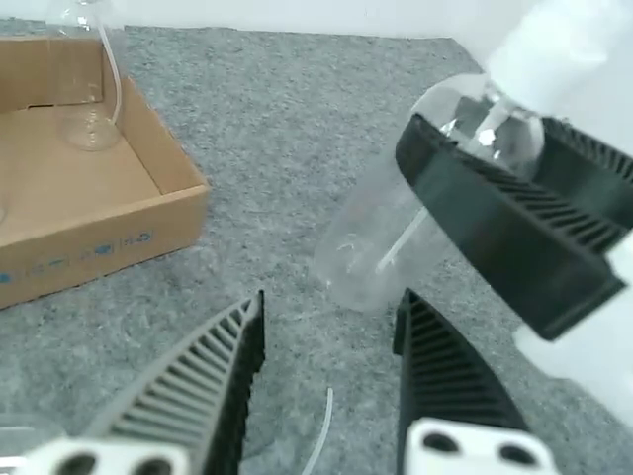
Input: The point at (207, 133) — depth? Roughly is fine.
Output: 377 mm
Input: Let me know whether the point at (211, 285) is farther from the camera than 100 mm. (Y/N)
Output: Y
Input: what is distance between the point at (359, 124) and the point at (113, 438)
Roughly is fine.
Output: 415 mm
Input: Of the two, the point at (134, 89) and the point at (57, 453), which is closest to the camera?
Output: the point at (57, 453)
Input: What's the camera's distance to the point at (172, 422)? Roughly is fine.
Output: 84 mm
